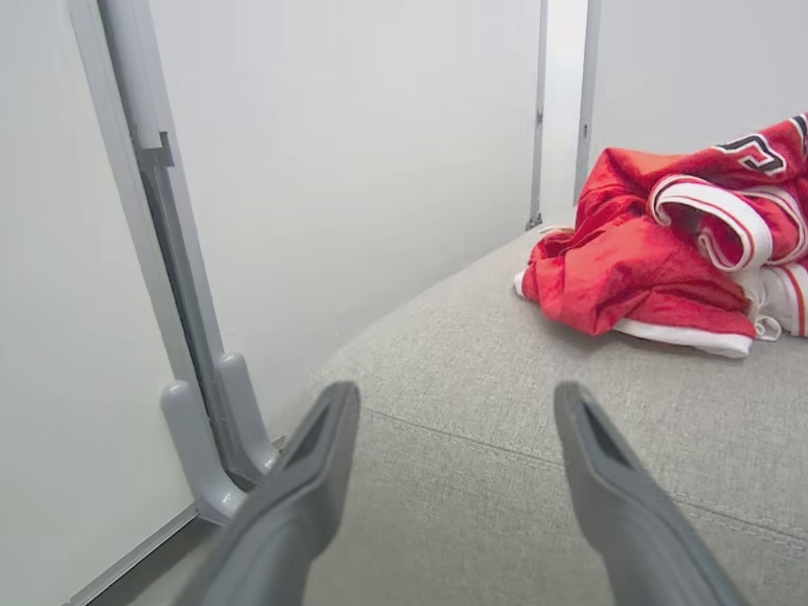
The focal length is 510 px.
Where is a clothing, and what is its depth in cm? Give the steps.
Pixel: (725, 247)
Edges: (686, 155), (722, 353)
Span in pixels = √((722 - 686)² + (353 - 155)²) = 201 px
Physical span ≈ 13.9 cm
Distance from the camera = focal length · physical span / span in pixels = 510 · 13.9 / 201 = 35.3 cm
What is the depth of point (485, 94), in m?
1.10
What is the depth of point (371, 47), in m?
0.76
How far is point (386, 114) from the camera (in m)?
0.82
